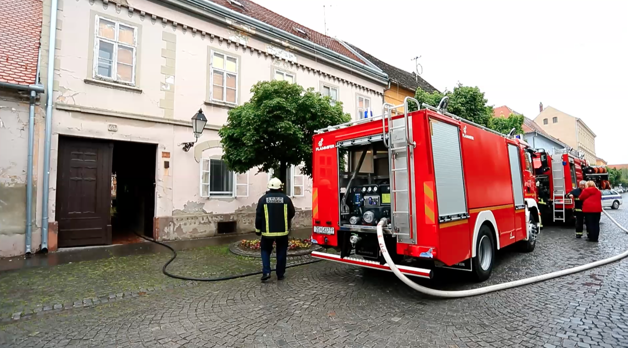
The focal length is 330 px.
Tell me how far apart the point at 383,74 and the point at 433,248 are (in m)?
14.1

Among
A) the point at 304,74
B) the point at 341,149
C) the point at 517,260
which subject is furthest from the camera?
the point at 304,74

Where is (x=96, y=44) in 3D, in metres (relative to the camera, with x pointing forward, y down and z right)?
(8.80, -3.41, -5.73)

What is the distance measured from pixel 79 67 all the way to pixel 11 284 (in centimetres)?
549

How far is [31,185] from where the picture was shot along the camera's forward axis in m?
7.70

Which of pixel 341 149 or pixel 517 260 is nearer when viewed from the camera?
pixel 341 149

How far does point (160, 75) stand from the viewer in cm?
987

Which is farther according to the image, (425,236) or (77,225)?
(77,225)

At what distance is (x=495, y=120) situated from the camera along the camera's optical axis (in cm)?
2025

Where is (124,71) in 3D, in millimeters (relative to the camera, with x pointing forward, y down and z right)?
(9242, -2828, -5233)

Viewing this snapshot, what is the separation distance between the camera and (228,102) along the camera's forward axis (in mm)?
11297

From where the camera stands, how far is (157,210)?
9695mm

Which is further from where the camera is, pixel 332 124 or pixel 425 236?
pixel 332 124

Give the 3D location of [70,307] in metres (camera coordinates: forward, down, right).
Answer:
(4.67, 1.87, -3.41)

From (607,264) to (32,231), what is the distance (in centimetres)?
1255

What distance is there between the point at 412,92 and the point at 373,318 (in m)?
17.2

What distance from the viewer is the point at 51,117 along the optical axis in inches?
317

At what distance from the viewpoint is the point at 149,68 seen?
966 centimetres

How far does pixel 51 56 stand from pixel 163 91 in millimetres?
2663

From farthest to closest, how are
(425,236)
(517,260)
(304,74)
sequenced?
1. (304,74)
2. (517,260)
3. (425,236)

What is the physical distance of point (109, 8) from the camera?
9078 millimetres

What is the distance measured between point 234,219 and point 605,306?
30.7ft

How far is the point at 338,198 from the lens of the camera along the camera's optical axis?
5.80 meters
